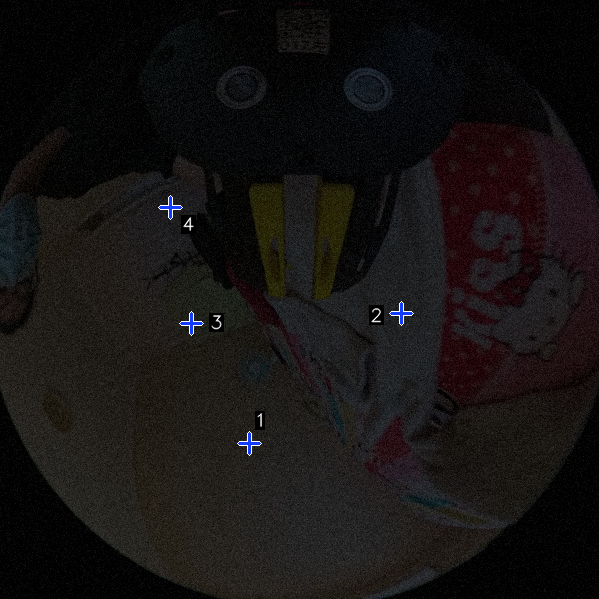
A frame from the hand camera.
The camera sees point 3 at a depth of 3.0 metres.
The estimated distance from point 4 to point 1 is 3.9 metres.
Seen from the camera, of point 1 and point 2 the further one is point 1.
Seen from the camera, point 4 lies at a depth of 2.5 metres.
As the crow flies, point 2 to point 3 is 3.5 metres.
